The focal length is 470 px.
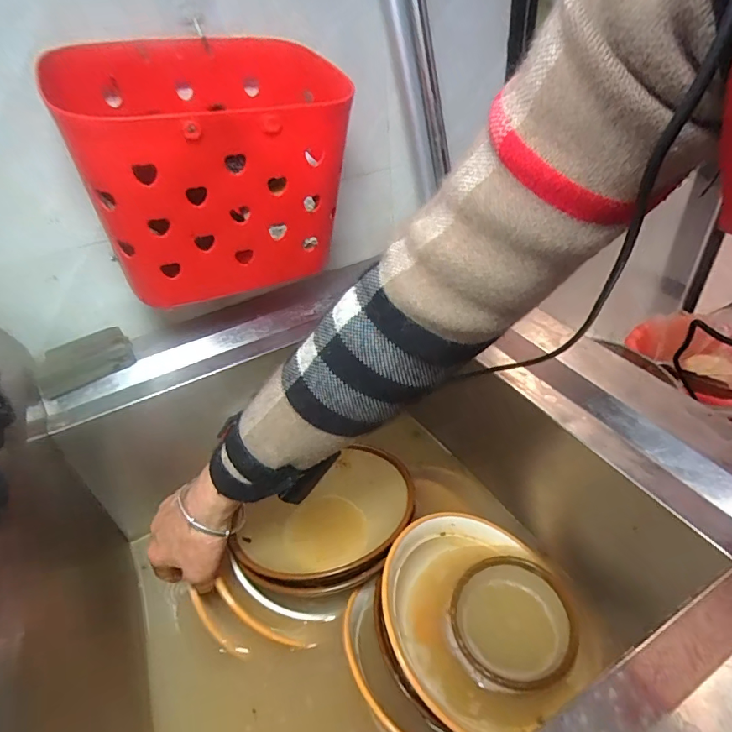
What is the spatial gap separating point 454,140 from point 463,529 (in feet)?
1.72

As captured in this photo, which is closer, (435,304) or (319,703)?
(435,304)

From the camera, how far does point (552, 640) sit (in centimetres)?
44.9

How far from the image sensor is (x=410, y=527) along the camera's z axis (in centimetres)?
49.1

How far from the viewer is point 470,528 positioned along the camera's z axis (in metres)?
0.53

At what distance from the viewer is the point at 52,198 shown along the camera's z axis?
48.3 cm

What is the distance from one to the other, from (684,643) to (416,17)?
601 millimetres

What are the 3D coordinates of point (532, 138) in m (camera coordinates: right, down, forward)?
(0.075, -0.102, 0.210)

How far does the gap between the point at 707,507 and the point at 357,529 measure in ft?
1.21

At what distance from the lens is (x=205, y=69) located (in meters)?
0.47

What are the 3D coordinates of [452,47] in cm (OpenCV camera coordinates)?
(10.5, -38.9, 57.3)

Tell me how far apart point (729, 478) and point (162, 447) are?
21.21 inches

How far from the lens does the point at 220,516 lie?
409 millimetres

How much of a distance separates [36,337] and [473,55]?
63.8cm

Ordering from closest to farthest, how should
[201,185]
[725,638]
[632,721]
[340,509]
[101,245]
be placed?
[632,721] < [725,638] < [201,185] < [101,245] < [340,509]

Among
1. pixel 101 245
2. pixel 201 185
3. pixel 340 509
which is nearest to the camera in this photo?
pixel 201 185

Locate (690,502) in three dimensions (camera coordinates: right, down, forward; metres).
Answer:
(0.235, 0.099, 0.340)

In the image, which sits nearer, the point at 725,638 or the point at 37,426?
the point at 725,638

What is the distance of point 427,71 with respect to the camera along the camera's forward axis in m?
0.53

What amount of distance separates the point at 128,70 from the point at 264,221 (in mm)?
202

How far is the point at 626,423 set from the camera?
39.2 centimetres

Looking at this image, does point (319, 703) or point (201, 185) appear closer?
point (201, 185)

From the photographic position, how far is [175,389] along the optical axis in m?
0.49
